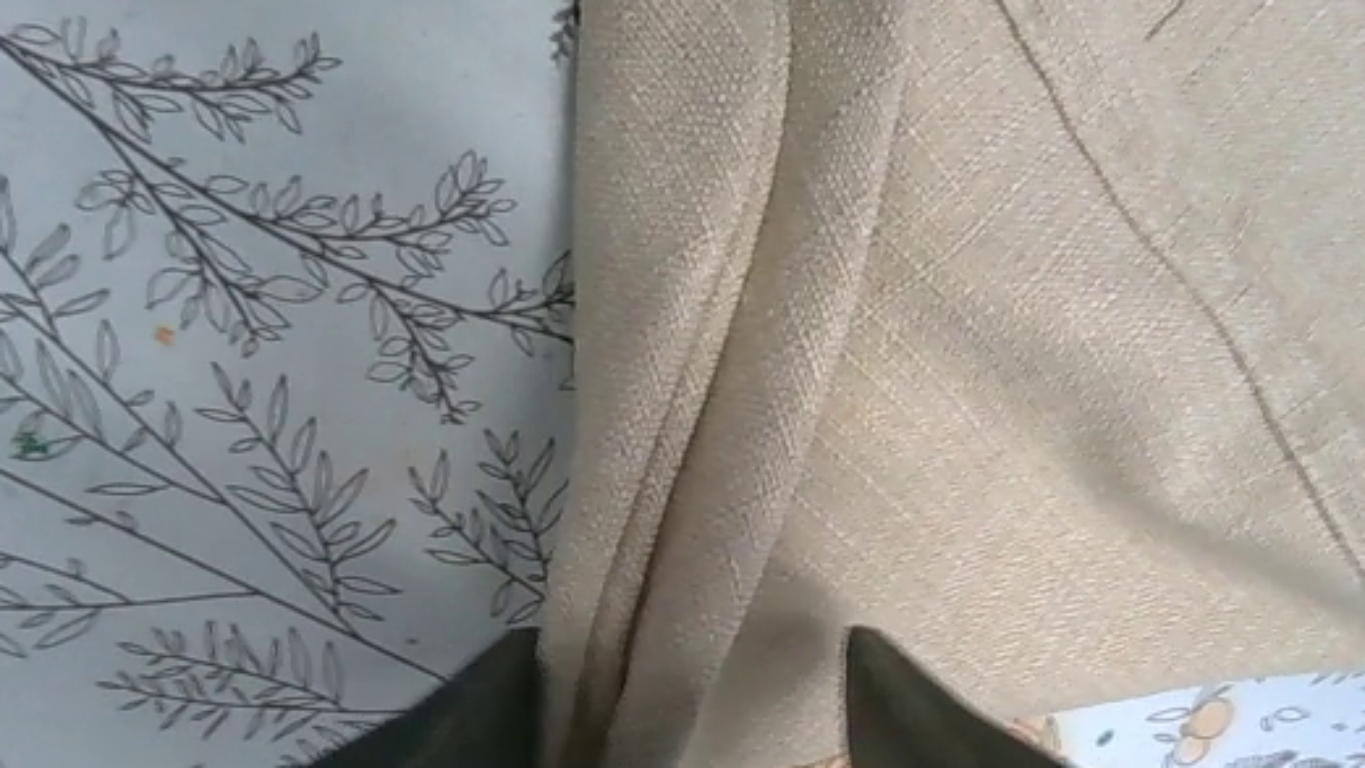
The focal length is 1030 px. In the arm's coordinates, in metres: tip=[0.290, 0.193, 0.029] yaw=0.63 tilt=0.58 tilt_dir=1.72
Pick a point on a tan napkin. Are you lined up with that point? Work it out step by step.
Tan napkin: pixel (1057, 247)
Going straight down, the gripper lands at: (690, 652)
Offset right in the picture ≈ 0.062 m
Offset up in the picture ≈ 0.054 m
Picture right, in the arm's axes = (cos(yaw), sin(yaw)) = (cos(0.63), sin(0.63)) = (0.808, 0.589)
Picture up, in the arm's axes = (-sin(yaw), cos(yaw)) = (-0.589, 0.808)
Move = offset right · picture right + offset up · picture up = 0.062 · (0.808, 0.589) + 0.054 · (-0.589, 0.808) = (0.018, 0.080) m
Target = tip + move = (0.290, 0.193) + (0.018, 0.080) = (0.308, 0.273) m
Distance to move = √(0.018² + 0.080²) = 0.082 m
Lined up (within 0.02 m)? 0.082 ≥ 0.02, so no
